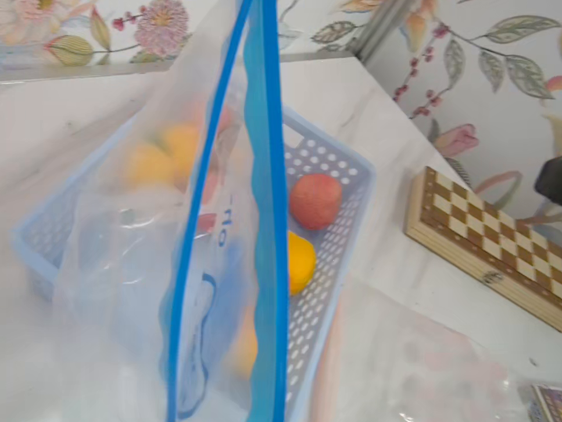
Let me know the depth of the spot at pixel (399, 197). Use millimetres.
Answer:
654
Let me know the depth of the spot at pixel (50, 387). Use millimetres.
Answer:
278
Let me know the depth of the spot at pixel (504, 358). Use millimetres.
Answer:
562
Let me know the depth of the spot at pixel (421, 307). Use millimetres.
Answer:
544
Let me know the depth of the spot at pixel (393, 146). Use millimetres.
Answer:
726
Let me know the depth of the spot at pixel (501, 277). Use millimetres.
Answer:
617
